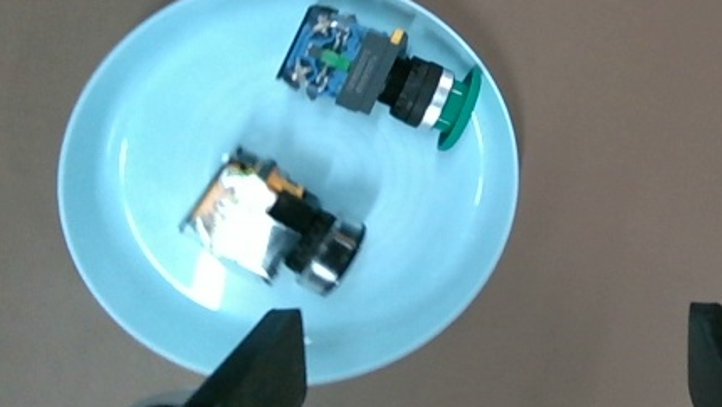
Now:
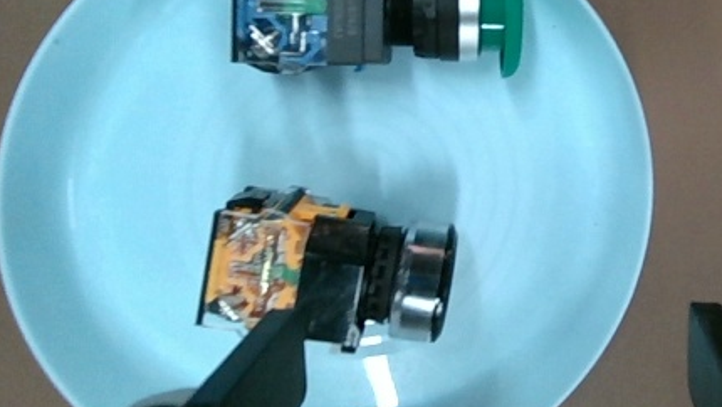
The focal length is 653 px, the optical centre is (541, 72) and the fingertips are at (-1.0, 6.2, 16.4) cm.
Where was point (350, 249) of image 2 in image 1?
[296, 220]
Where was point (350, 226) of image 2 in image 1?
[301, 204]
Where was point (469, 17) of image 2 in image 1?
[435, 106]
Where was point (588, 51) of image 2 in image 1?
[498, 149]
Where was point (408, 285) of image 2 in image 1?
[323, 255]
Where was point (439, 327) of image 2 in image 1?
[331, 289]
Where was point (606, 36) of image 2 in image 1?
[513, 147]
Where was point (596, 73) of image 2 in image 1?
[497, 166]
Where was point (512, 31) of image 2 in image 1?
[458, 126]
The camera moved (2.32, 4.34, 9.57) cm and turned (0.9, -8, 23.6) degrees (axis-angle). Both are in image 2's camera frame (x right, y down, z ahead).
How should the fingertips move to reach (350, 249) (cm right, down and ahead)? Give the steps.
Match in image 1: (296, 220)
Lens distortion: small
With the camera's turn undone = (296, 220) rotated by (-0.9, 8, -23.6) degrees = (470, 291)
Parallax in x = 470 - 350 = 120 px
Pixels from centre = 470 - 541 = -71 px
Depth = (focal length * move right - pixels from centre * move ahead) / parallax = (653 * 2.32 - (-71) * 9.57) / 120 = (1514.96 - (-679.47)) / 120 = 2194.43 / 120 = 18.3 cm
Right of the camera = (x - centre x) * depth / focal length = (350 - 541) * 18.3 / 653 = -5.4 cm
Down from the camera = (y - centre y) * depth / focal length = (249 - 72) * 18.3 / 653 = 5.0 cm
Offset = (right, down, depth) - fingertips = (-5.4, 5.0, 18.3) - (-1.0, 6.2, 16.4) = (-4.4, -1.2, 1.9) cm
Is that point where the fingertips would close? no
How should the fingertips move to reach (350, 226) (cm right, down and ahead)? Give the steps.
Match in image 1: (301, 204)
Lens distortion: small
With the camera's turn undone = (301, 204) rotated by (-0.9, 8, -23.6) degrees = (468, 274)
Parallax in x = 468 - 350 = 118 px
Pixels from centre = 468 - 541 = -73 px
Depth = (focal length * move right - pixels from centre * move ahead) / parallax = (653 * 2.32 - (-73) * 9.57) / 118 = (1514.96 - (-698.61)) / 118 = 2213.57 / 118 = 18.8 cm
Right of the camera = (x - centre x) * depth / focal length = (350 - 541) * 18.8 / 653 = -5.5 cm
Down from the camera = (y - centre y) * depth / focal length = (226 - 72) * 18.8 / 653 = 4.4 cm
Offset = (right, down, depth) - fingertips = (-5.5, 4.4, 18.8) - (-1.0, 6.2, 16.4) = (-4.5, -1.8, 2.4) cm
Is that point where the fingertips would close? no
